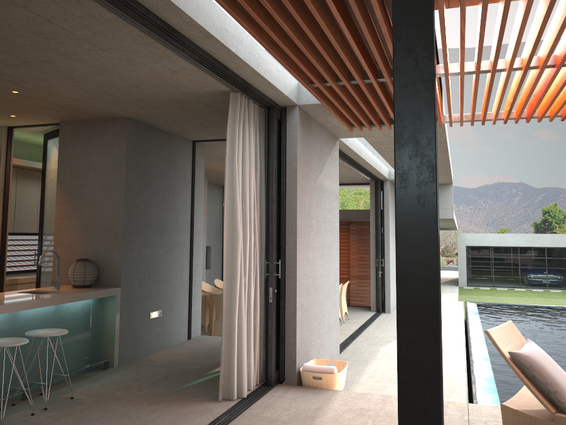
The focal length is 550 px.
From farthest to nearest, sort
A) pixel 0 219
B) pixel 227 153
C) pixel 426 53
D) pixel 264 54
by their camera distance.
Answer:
pixel 0 219, pixel 227 153, pixel 264 54, pixel 426 53

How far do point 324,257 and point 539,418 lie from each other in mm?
3379

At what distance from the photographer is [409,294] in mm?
1664

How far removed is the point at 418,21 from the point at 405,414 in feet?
3.85

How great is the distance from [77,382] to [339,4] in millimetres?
4686

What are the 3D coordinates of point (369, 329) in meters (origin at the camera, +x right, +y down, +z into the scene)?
(1.73, 2.33, 11.30)

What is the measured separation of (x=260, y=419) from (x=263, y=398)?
1.93 ft

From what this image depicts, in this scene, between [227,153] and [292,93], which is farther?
[292,93]

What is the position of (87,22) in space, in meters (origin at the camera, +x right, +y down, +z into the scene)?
(-1.33, -1.29, 3.66)

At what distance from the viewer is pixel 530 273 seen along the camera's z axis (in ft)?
94.3

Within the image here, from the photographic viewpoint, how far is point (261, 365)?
233 inches

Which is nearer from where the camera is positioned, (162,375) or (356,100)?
(356,100)

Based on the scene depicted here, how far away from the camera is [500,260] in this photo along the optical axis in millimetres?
29192

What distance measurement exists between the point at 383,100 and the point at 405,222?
3525 millimetres

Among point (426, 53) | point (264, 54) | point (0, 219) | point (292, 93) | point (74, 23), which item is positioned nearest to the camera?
point (426, 53)

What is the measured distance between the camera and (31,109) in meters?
6.28

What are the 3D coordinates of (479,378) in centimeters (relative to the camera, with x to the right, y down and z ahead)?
(260, 219, 760)

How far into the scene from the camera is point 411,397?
5.41 ft

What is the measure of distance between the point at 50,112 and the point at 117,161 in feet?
3.15

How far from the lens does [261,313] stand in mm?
5928

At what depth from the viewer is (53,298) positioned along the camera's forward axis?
546cm

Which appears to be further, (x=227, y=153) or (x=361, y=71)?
(x=227, y=153)

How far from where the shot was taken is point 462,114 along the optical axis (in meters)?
5.58
